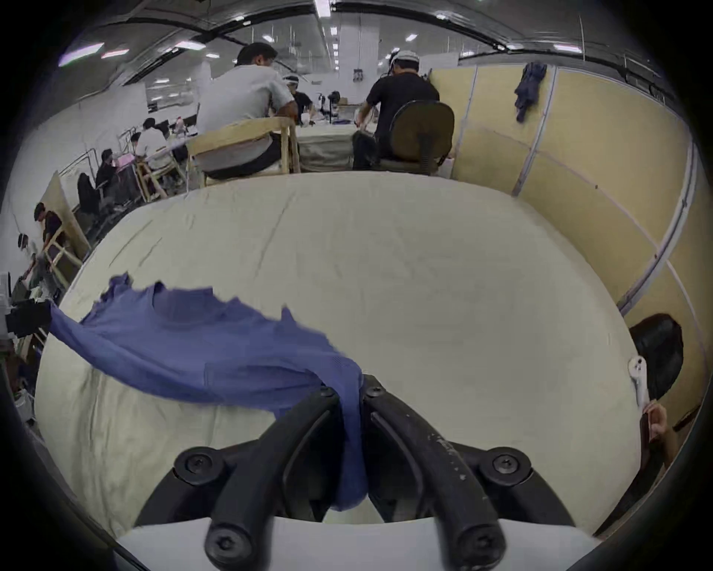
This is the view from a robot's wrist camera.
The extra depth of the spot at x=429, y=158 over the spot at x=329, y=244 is 66.9 cm.
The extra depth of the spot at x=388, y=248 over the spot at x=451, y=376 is 16.2 cm.
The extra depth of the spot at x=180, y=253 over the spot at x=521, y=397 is 17.5 cm.
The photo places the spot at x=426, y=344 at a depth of 26.3 cm.
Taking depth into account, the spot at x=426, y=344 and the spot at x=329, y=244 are 25.4 cm apart.
